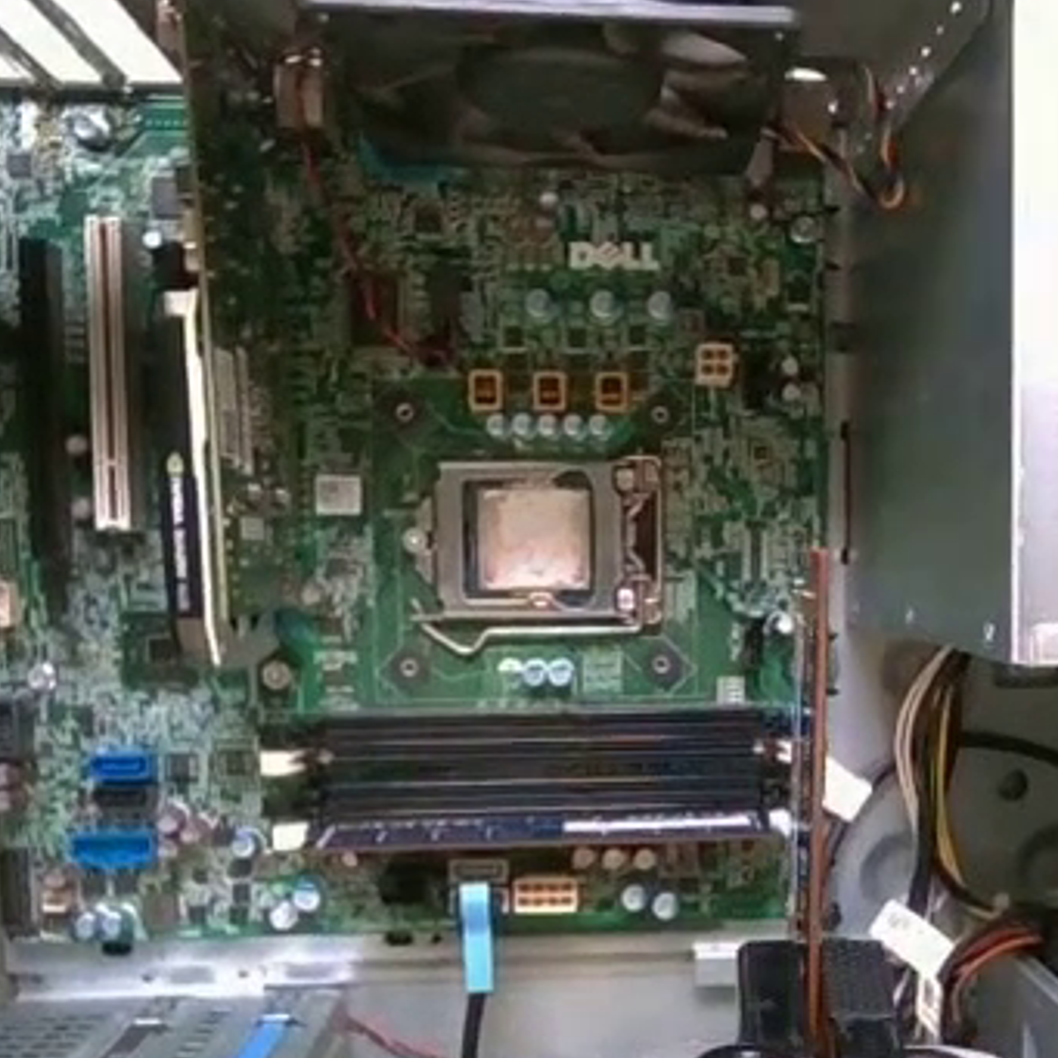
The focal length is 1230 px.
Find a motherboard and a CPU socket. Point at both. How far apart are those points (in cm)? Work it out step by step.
Motherboard: pixel (411, 482), depth: about 36.4 cm
CPU socket: pixel (519, 544), depth: about 36.3 cm
Offset in the image plane: about 3.7 cm
Depth offset = 36.4 - 36.3 = 0.1 cm
Straight-line distance = sqrt(offset in the image plane^2 + depth offset^2) = sqrt(3.7^2 + 0.1^2) = 3.7 cm
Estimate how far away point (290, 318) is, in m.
0.35
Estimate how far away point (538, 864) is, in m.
0.37
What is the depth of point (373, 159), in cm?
35.5
